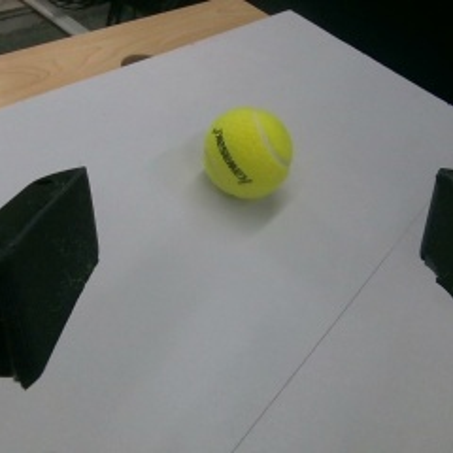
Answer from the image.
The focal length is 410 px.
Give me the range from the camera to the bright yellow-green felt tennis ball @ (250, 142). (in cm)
The depth is 27.6 cm.
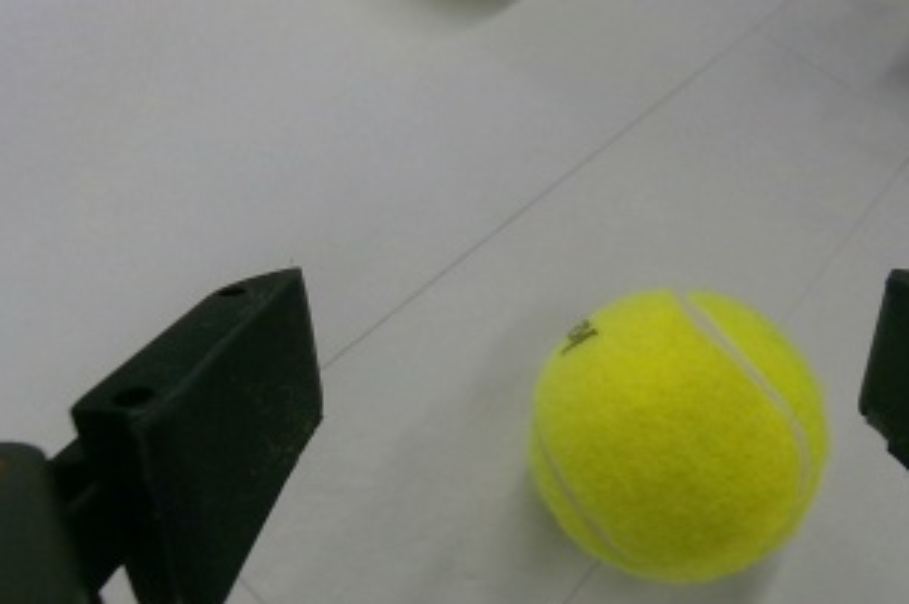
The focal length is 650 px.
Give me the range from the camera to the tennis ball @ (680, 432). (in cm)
The depth is 12.2 cm.
